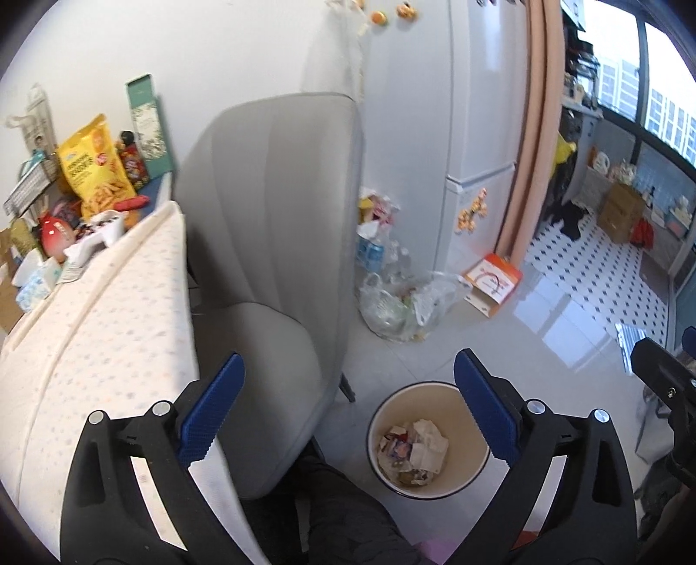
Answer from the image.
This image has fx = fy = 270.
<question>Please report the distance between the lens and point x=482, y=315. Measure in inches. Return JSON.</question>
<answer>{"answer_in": 42.2}</answer>
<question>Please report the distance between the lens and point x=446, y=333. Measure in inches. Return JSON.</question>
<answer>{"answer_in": 40.8}</answer>
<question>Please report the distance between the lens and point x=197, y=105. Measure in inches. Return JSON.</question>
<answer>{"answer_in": 25.8}</answer>
